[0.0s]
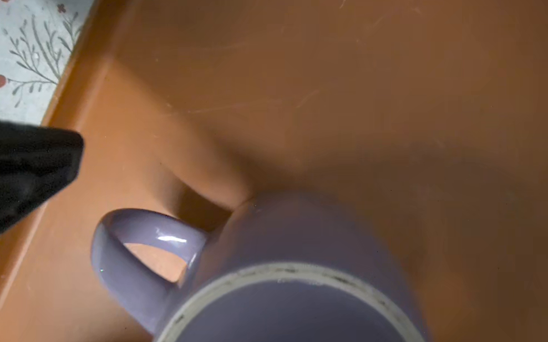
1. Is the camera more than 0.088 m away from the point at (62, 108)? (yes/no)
Yes
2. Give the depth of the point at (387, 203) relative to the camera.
0.165 m
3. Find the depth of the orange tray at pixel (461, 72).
0.161 m
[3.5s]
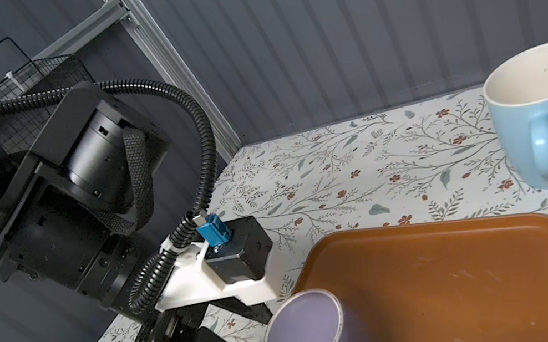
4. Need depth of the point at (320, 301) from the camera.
0.290 m
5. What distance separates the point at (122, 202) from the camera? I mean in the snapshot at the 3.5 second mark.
0.250 m
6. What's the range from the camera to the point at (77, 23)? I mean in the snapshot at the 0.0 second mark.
0.177 m
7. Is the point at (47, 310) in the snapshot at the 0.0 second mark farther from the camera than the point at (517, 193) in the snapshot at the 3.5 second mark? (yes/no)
No
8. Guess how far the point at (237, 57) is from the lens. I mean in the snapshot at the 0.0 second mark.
0.168 m
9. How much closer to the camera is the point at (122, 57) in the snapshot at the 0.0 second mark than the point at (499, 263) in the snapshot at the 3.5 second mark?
0.148 m
